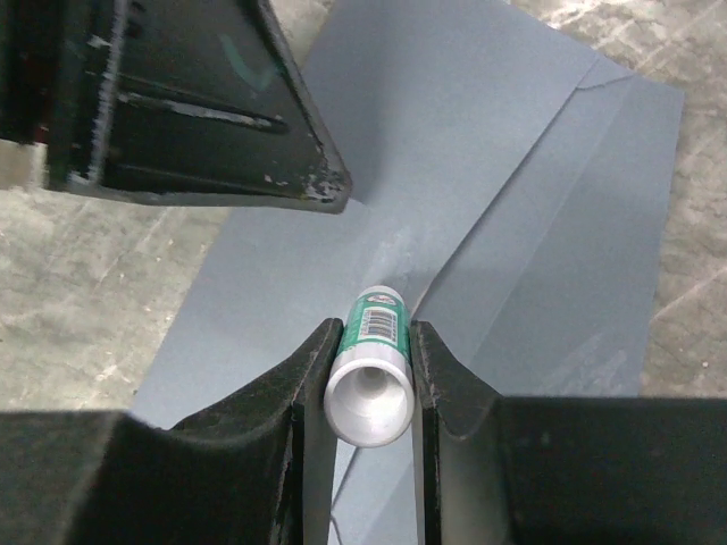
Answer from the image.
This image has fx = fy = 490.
| camera depth of the surface at (713, 133) | 16.9 cm |
| Euclidean distance the surface at (387, 402) to the surface at (713, 133) | 15.7 cm |
| closer one (the surface at (387, 402), the surface at (51, 395)) | the surface at (387, 402) |
| distance the surface at (456, 133) to the surface at (444, 224) | 3.4 cm |
| the surface at (456, 133) distance from viewpoint | 18.3 cm |
| range to the surface at (378, 301) | 14.9 cm |
| distance between the surface at (378, 301) and the surface at (469, 400) | 6.8 cm |
